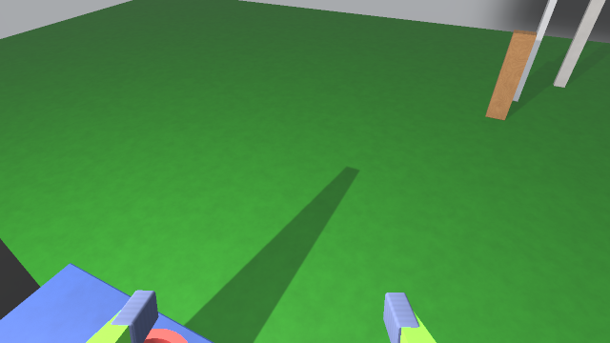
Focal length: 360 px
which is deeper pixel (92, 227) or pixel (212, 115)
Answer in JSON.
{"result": "pixel (212, 115)"}
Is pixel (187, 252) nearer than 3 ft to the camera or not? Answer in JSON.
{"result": false}
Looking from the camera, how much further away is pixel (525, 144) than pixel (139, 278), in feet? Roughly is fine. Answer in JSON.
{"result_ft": 2}
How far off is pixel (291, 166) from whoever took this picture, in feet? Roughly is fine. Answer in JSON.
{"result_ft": 7}
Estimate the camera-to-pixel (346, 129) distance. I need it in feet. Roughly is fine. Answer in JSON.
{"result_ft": 8}
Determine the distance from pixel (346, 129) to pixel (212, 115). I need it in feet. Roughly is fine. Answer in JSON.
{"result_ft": 3}
